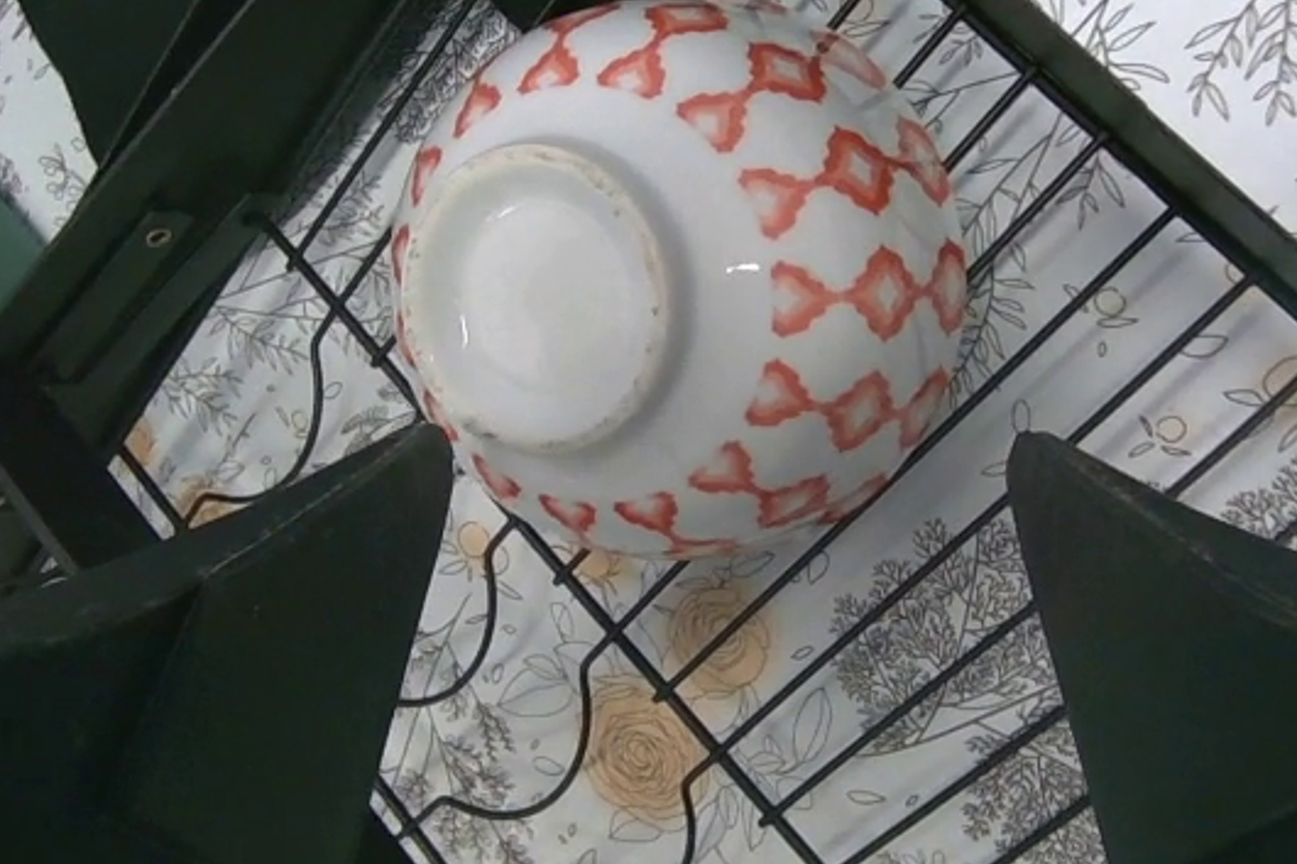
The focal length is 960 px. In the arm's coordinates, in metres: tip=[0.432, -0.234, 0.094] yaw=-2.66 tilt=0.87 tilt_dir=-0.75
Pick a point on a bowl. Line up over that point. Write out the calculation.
Bowl: pixel (683, 282)
Going straight down, the gripper lands at: (728, 450)
Gap right in the picture: about -0.004 m
Gap up in the picture: about 0.026 m
Picture right, in the arm's axes = (cos(yaw), sin(yaw)) = (cos(-2.66), sin(-2.66)) = (-0.886, -0.463)
Picture up, in the arm's axes = (-sin(yaw), cos(yaw)) = (0.463, -0.886)
Move = gap right * picture right + gap up * picture up = -0.004 * (-0.886, -0.463) + 0.026 * (0.463, -0.886) = (0.016, -0.021) m
Goal = tip + move = (0.432, -0.234) + (0.016, -0.021) = (0.448, -0.255) m
Distance to move = sqrt(0.016^2 + (-0.021)^2) = 0.026 m
Lined up to begin with (within 0.02 m)? 0.026 >= 0.02, so no
